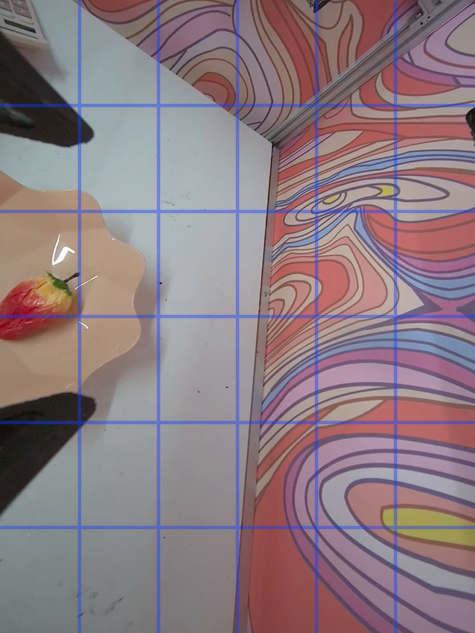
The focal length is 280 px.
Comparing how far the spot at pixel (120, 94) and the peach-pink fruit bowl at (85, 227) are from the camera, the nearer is the peach-pink fruit bowl at (85, 227).
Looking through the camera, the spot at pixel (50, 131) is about 7.6 cm away.
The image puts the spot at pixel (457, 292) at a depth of 35.1 cm.
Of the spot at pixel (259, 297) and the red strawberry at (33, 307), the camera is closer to the red strawberry at (33, 307).
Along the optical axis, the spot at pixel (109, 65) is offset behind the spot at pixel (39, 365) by 11.5 cm.
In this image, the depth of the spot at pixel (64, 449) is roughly 34.4 cm.
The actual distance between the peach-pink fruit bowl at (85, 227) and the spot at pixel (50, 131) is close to 29.5 cm.
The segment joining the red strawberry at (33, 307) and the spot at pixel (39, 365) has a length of 6.2 cm.
